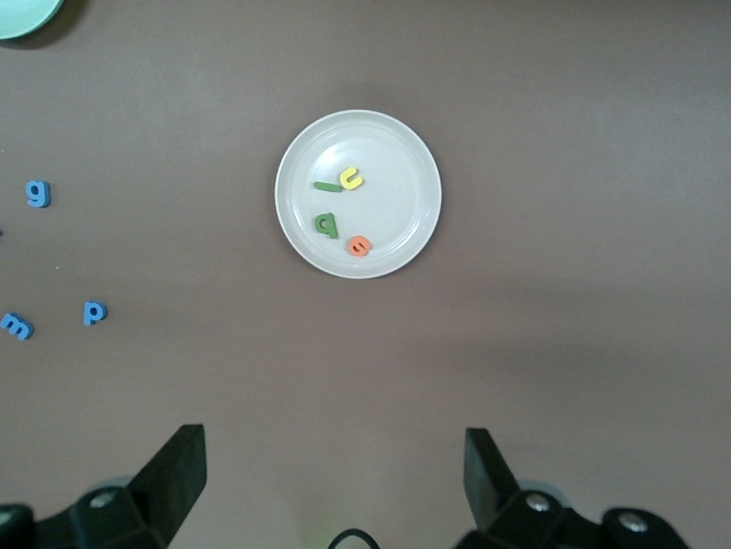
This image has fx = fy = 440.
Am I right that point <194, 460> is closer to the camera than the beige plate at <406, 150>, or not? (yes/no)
Yes

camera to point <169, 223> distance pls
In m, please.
0.561 m

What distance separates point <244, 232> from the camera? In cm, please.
56.1 cm

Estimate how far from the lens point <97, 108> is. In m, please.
0.532 m

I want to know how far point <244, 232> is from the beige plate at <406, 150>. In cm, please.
22.5 cm

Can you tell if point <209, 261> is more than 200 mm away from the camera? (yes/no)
Yes

